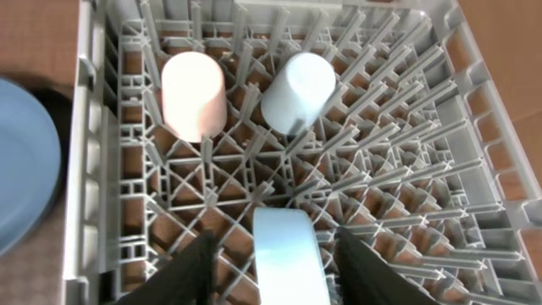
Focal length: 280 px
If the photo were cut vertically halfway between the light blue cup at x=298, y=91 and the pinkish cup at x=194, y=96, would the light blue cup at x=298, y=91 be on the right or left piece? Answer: right
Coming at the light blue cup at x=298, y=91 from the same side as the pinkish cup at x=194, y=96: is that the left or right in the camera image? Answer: left
